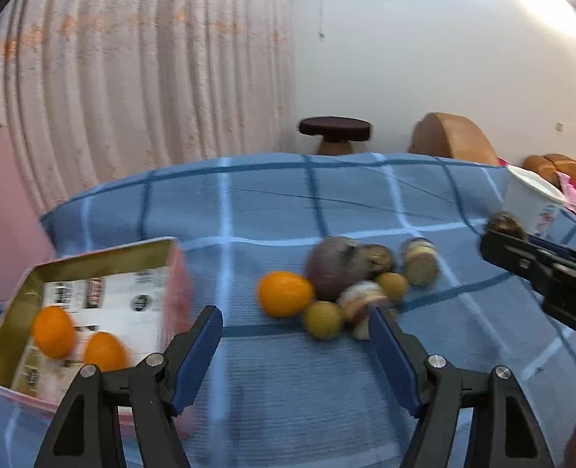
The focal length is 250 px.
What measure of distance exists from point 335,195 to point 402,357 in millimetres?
240

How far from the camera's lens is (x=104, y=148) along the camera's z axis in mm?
809

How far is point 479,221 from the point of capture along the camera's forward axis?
0.940 feet

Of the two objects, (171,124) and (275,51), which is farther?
(275,51)

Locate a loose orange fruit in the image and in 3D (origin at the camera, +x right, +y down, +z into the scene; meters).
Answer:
(285, 299), at (-0.002, 0.046, 0.171)

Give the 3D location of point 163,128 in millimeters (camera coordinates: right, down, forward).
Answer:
(-636, -541, 1087)

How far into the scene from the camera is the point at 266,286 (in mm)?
176

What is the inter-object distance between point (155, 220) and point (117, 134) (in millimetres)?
957

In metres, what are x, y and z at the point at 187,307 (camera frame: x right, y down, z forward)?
(-0.079, 0.057, 0.181)

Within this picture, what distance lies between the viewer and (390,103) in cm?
202.9

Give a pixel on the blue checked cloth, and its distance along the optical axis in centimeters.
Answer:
(304,403), 12.4 centimeters

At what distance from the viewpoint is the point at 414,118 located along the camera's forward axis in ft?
6.616

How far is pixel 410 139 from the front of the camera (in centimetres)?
214.7

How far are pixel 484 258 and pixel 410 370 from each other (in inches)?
3.87

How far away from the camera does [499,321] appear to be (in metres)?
0.150

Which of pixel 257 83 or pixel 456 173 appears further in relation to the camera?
pixel 257 83

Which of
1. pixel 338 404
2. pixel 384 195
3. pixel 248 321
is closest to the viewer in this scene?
pixel 338 404

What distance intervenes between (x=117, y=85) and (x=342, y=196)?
1122 millimetres

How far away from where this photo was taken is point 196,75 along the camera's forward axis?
111.7 centimetres
